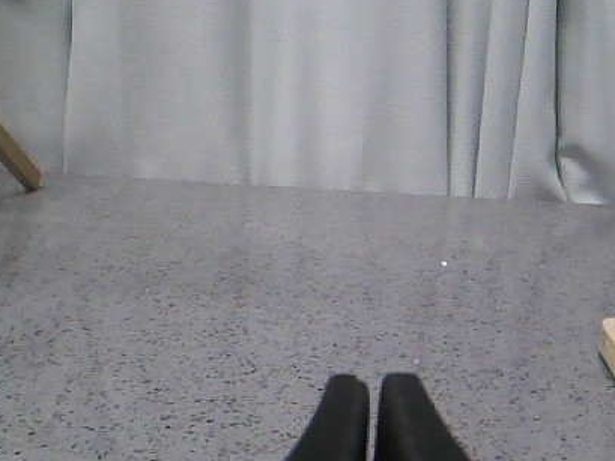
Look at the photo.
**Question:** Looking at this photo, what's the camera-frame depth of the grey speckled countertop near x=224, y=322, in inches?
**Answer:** That's 16.8 in.

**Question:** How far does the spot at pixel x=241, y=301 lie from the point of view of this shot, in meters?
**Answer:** Looks like 0.458 m.

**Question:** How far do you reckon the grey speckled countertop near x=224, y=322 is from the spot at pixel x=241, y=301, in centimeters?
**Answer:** About 3.3 cm apart.

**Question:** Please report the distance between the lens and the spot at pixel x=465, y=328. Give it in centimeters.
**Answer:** That's 42.4 cm.

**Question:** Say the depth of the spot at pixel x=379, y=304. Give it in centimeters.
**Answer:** I'd say 45.6 cm.

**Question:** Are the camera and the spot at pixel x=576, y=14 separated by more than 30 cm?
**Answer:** Yes

